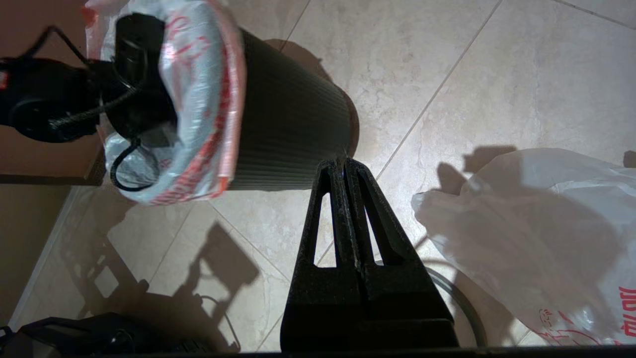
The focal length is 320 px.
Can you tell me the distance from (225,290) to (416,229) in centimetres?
40.7

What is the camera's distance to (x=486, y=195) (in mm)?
432

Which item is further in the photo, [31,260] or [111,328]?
[31,260]

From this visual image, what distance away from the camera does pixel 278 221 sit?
62.2 centimetres

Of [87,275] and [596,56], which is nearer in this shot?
[596,56]

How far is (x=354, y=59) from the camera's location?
563 mm

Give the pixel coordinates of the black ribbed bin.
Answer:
[287, 124]

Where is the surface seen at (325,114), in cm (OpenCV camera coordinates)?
(0.8, -9.4, 45.8)

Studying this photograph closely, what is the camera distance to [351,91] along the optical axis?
22.20 inches

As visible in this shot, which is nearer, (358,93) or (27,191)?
(358,93)

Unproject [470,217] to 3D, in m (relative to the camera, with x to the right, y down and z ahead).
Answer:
(0.203, 0.051, 0.433)

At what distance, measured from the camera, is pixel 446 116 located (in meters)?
0.507

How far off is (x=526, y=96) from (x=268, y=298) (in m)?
0.558

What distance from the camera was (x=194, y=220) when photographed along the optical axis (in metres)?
0.705

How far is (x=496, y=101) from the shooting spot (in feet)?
1.579

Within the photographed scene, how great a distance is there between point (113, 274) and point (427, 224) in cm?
77.2

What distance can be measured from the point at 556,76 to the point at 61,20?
883 mm

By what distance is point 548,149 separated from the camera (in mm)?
433
